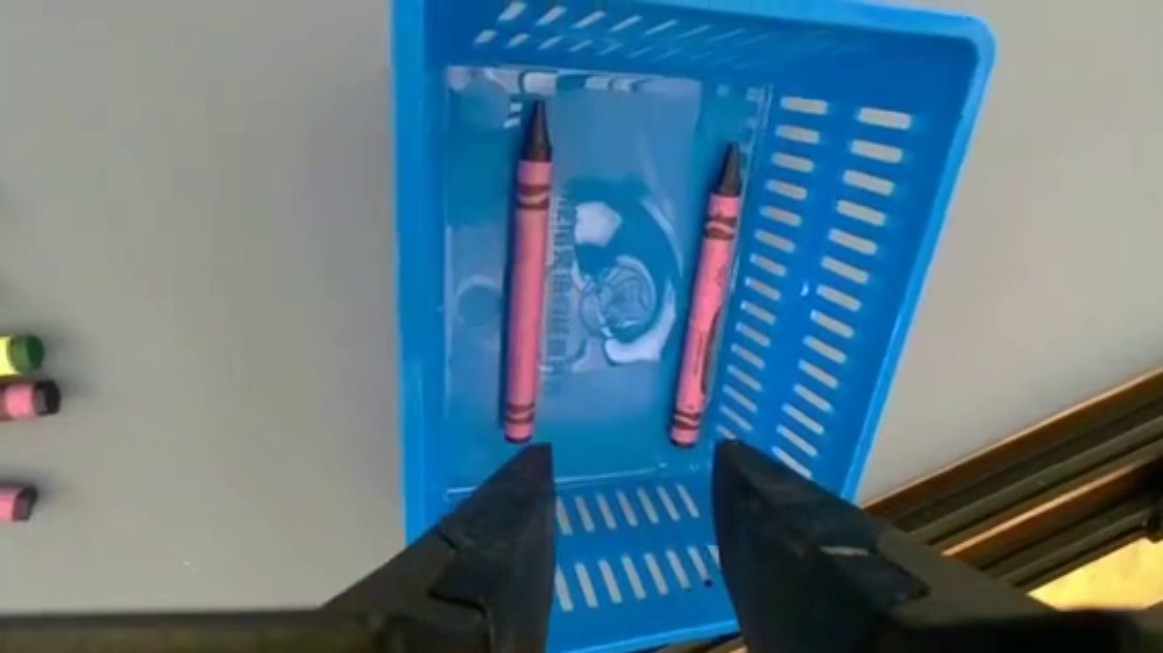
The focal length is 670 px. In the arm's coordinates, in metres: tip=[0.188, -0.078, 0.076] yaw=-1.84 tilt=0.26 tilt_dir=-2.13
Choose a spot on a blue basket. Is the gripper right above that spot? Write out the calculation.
Blue basket: pixel (901, 230)
Going straight down, the gripper lands at: (536, 317)
Offset right in the image ≈ 0.074 m
Offset up in the image ≈ 0.030 m
Image right, in the arm's axes = (cos(yaw), sin(yaw)) = (cos(-1.84), sin(-1.84)) = (-0.266, -0.964)
Image up, in the arm's axes = (-sin(yaw), cos(yaw)) = (0.964, -0.266)
Move = offset right × image right + offset up × image up = 0.074 × (-0.266, -0.964) + 0.030 × (0.964, -0.266) = (0.009, -0.079) m
Target = tip + move = (0.188, -0.078) + (0.009, -0.079) = (0.197, -0.157) m
Distance to move = √(0.009² + (-0.079)²) = 0.080 m
Lined up (within 0.02 m)? 0.080 ≥ 0.02, so no
